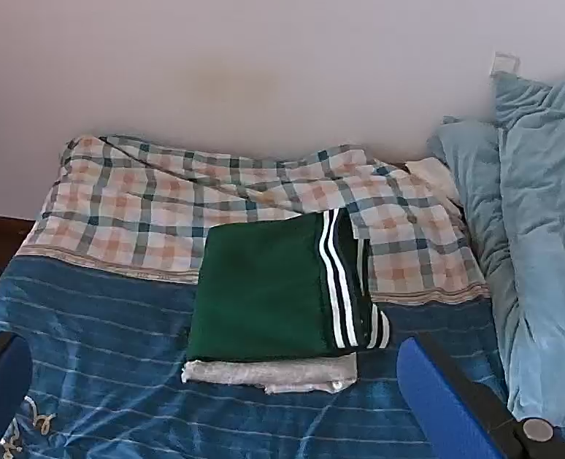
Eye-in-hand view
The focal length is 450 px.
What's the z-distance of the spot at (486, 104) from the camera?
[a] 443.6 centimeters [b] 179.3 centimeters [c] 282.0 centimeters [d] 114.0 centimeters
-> d
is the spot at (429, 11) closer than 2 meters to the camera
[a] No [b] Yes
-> b
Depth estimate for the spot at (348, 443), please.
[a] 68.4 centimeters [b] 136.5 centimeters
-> a
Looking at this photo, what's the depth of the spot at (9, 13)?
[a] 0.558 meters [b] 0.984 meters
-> b
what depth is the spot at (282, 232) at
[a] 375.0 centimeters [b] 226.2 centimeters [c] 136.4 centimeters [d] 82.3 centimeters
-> d
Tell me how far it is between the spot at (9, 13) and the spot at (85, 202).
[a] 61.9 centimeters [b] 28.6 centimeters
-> a
